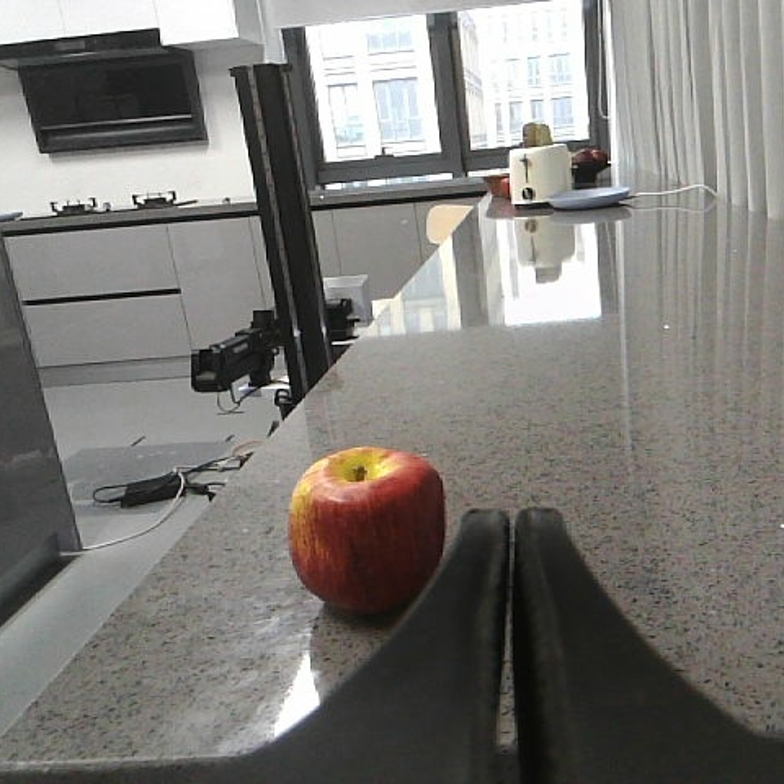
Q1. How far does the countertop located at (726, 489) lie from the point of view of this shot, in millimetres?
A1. Depth: 459 mm.

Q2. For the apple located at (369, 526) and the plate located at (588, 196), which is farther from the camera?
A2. Looks like the plate.

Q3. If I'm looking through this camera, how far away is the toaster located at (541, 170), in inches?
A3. Its depth is about 89.1 in.

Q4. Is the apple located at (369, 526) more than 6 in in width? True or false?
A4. false

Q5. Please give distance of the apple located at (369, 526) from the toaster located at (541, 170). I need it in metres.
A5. I get 2.024 m.

